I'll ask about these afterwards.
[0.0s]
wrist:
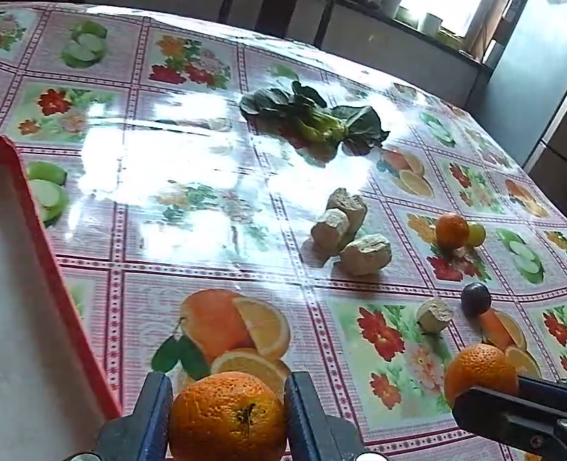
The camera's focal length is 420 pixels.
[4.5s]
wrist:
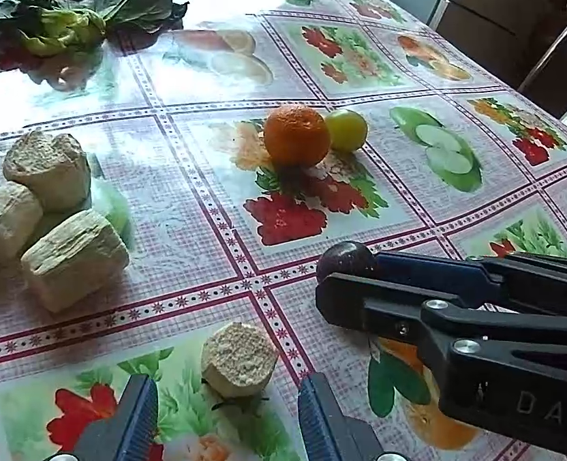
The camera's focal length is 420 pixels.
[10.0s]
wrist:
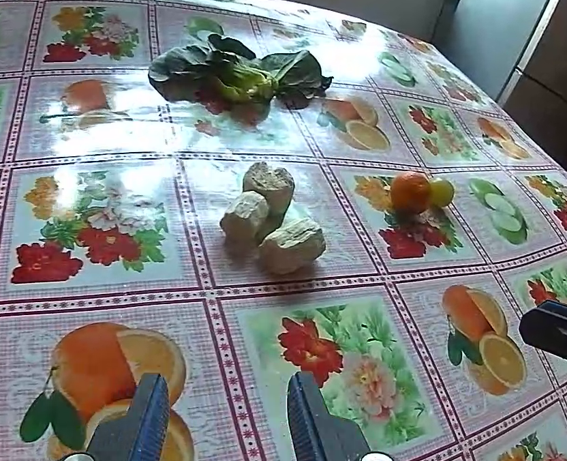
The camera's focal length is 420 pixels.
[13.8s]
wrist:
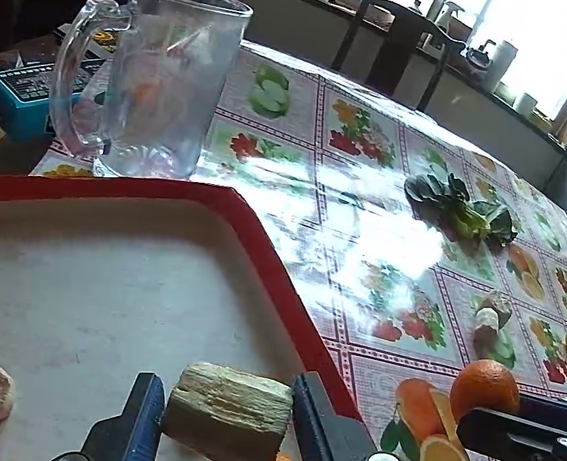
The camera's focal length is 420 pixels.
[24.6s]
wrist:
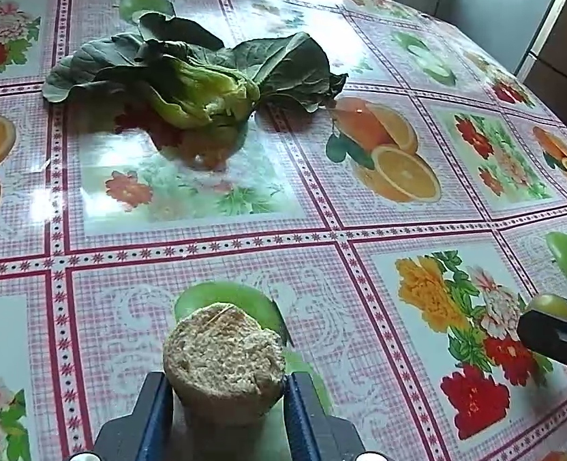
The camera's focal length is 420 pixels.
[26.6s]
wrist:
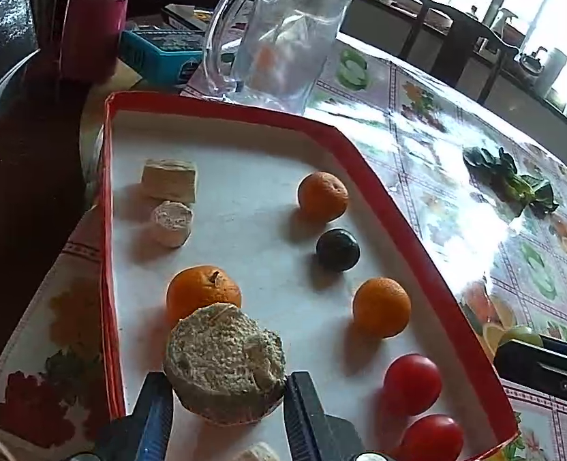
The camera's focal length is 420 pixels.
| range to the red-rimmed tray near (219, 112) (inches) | 13.2 |
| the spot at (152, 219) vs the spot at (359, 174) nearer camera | spot at (152, 219) |
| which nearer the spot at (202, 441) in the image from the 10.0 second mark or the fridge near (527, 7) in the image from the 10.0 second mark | spot at (202, 441) in the image from the 10.0 second mark |
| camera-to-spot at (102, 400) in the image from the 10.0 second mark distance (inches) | 6.5 |
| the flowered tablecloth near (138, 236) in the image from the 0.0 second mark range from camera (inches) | 10.3 |
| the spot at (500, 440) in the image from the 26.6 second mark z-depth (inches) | 7.7 |
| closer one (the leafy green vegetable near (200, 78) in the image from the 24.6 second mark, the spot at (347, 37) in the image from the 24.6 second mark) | leafy green vegetable near (200, 78) in the image from the 24.6 second mark |
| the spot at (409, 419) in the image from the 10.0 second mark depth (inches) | 8.2 |
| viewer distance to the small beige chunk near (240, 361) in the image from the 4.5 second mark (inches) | 5.0 |
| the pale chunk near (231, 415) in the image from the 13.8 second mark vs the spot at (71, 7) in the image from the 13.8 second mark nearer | pale chunk near (231, 415) in the image from the 13.8 second mark |
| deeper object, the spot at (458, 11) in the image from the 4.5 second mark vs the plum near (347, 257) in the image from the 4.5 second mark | spot at (458, 11) in the image from the 4.5 second mark |
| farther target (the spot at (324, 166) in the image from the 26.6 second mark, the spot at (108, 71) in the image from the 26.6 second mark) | spot at (108, 71) in the image from the 26.6 second mark |
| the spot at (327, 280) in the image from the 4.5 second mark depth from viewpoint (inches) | 6.0 |
